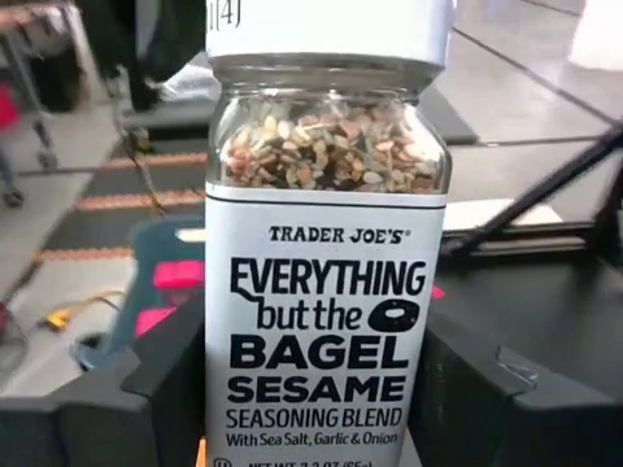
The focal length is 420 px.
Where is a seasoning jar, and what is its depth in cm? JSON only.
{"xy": [327, 247], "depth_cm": 7.0}
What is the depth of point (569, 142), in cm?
260.7
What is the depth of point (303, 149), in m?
0.067
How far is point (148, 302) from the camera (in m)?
0.611
